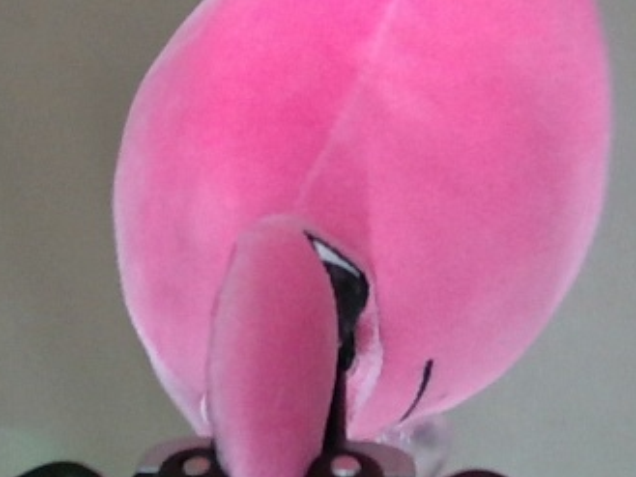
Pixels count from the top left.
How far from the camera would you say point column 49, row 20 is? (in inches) About 21.8in from the camera.
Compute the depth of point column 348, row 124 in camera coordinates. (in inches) 9.3in from the camera.
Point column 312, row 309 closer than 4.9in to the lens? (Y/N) N
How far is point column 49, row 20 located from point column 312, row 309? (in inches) Roughly 17.7in.
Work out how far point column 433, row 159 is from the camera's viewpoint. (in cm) Maybe 24.1cm.
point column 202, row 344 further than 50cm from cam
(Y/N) N
